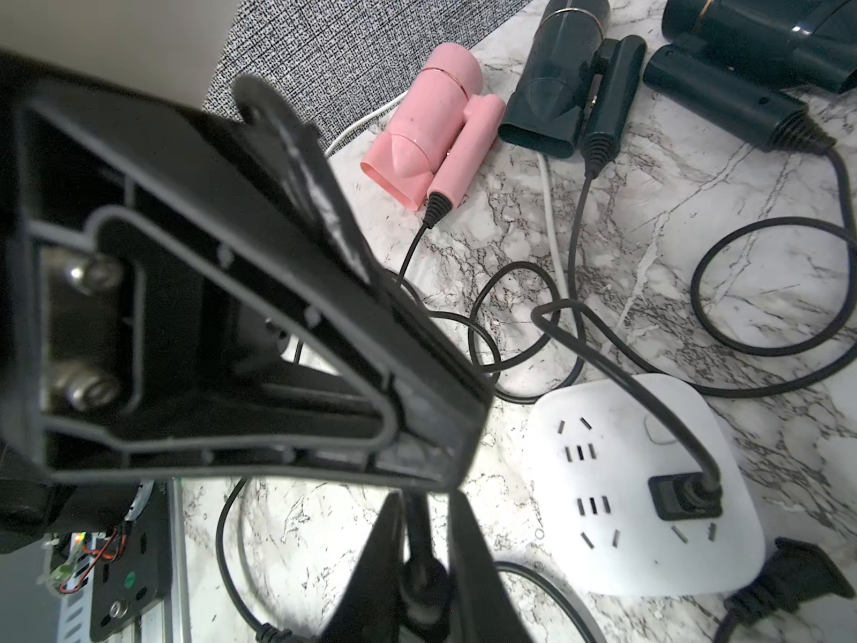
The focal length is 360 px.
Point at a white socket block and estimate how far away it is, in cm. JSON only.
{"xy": [600, 445], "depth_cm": 20.2}
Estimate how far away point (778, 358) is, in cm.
21.5
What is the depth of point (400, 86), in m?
0.551
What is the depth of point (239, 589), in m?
0.270
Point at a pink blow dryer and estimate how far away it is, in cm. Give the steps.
Location: (425, 157)
Edges: (398, 201), (481, 72)
Apparent span = √((481 − 398)² + (201 − 72)²) = 153 px
Real span ≈ 15.9 cm
Distance = focal length × real span / apparent span = 360 × 15.9 / 153 = 37.4 cm
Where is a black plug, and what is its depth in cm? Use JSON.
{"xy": [800, 574], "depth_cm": 15.9}
